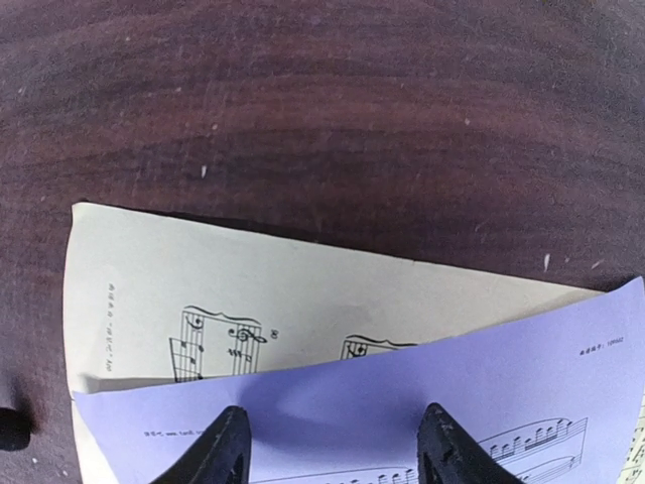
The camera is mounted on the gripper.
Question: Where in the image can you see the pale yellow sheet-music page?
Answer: (203, 273)

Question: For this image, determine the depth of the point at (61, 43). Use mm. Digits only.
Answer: 92

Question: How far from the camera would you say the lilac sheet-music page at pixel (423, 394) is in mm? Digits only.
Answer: 93

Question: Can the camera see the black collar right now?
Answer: No

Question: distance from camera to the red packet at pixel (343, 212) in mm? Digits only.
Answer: Not found

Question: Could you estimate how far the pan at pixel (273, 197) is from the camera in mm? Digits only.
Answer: Not visible

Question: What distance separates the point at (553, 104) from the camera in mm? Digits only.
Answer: 92

